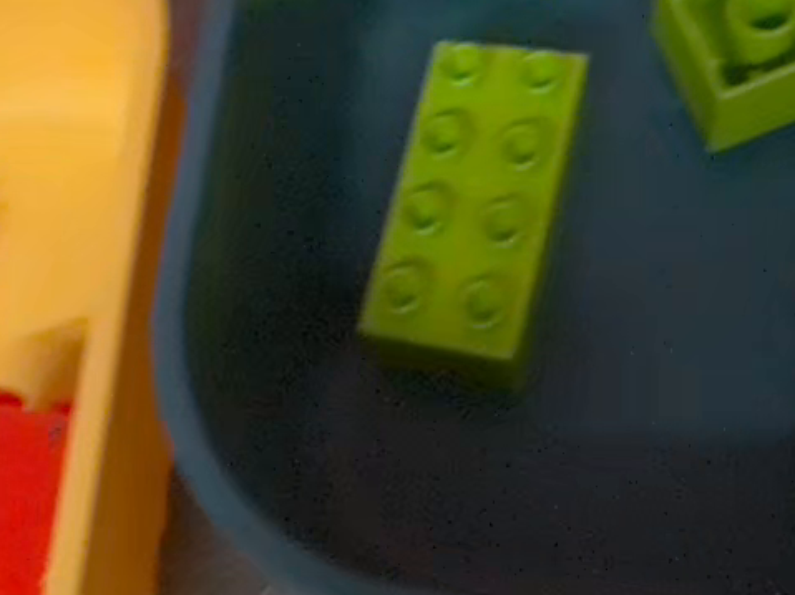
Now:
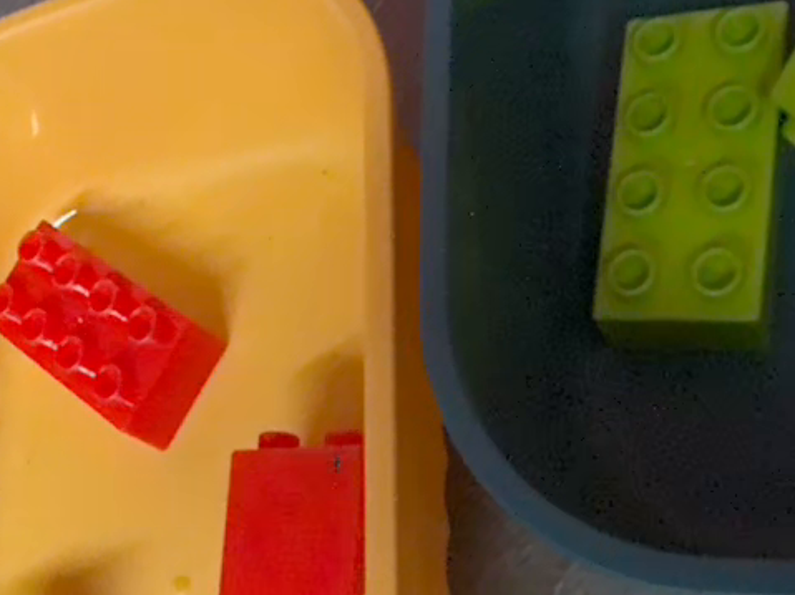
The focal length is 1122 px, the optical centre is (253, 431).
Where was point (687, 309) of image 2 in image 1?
[449, 336]
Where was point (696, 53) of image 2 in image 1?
[496, 86]
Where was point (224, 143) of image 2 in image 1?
[4, 77]
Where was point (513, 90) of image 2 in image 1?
[294, 85]
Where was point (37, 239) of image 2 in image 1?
out of view
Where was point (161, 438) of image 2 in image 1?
out of view
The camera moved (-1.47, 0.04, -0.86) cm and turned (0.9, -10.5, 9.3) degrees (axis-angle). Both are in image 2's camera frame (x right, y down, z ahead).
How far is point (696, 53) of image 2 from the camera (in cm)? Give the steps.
Match in image 1: (496, 86)
Lens distortion: small, but non-square pixels can throw off triangulation
Estimated depth: about 23.0 cm
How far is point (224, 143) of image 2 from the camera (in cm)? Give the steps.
Match in image 1: (4, 77)
Lens distortion: small, but non-square pixels can throw off triangulation
Estimated depth: about 29.7 cm
